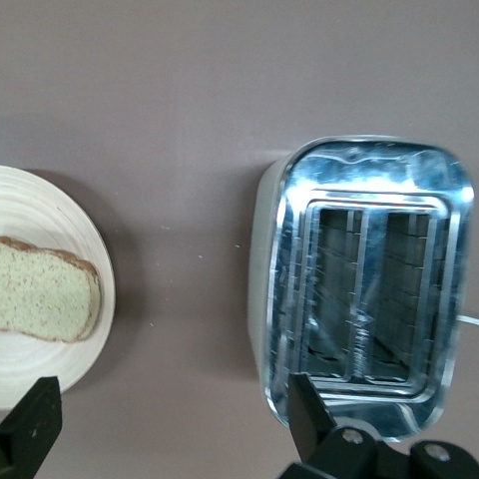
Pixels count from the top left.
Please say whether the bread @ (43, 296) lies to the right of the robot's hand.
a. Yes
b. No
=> b. No
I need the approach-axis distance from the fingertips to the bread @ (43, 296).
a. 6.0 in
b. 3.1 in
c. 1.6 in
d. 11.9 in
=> d. 11.9 in
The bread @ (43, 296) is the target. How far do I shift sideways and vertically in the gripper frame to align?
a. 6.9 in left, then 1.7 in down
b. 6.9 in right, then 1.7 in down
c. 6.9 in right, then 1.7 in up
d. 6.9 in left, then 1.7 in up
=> a. 6.9 in left, then 1.7 in down
